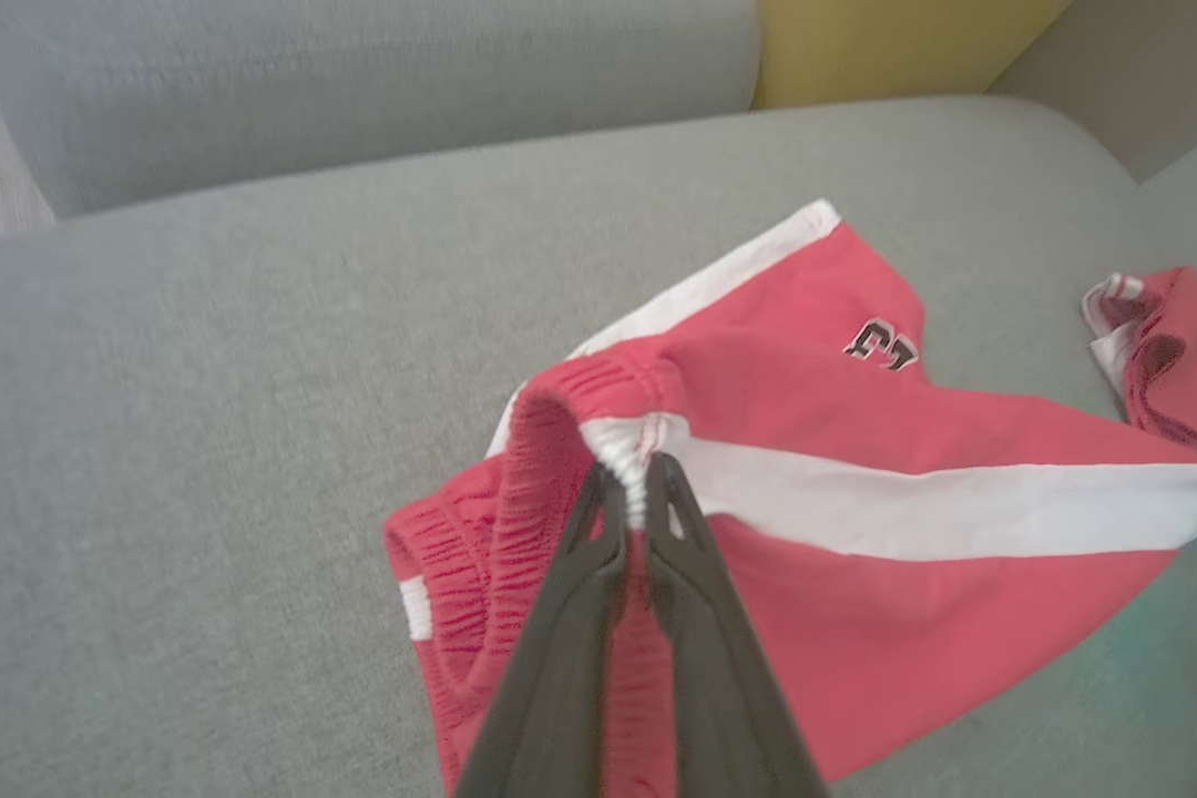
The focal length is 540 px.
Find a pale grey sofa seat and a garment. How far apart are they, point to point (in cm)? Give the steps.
Pale grey sofa seat: at (169, 95), depth ≈ 28.5 cm
Garment: at (947, 522), depth ≈ 18.6 cm
Difference across the image ≈ 42.4 cm
Depth difference = 28.5 - 18.6 = 9.9 cm
Straight-line distance = sqrt(difference across the image^2 + depth difference^2) = sqrt(42.4^2 + 9.9^2) = 43.5 cm
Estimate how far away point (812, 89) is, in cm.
52.7
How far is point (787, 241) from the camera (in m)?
0.284
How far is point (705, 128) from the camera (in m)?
0.343
